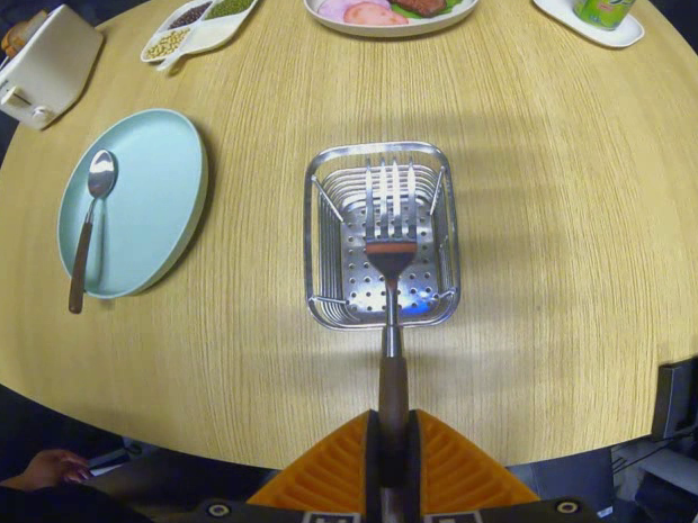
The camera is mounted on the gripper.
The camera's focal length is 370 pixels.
Question: How far away from the viewer does the spoon seen at 90,224 sit (meters)? Use a full sentence.
Answer: The spoon seen at 90,224 is at a depth of 0.308 metres.

Question: Depth to the blue plate seen at 150,196, please. Answer in meters. Use a full sentence.
Answer: In this image, the depth of the blue plate seen at 150,196 is roughly 0.321 metres.

Question: From this vantage point, how far off is the spot at 678,361 (meters)? Use a full sentence.
Answer: The spot at 678,361 sits 0.202 metres from the camera.

Question: Is the spot at 592,370 more in the foreground than the spot at 213,28? True or false?
Answer: True.

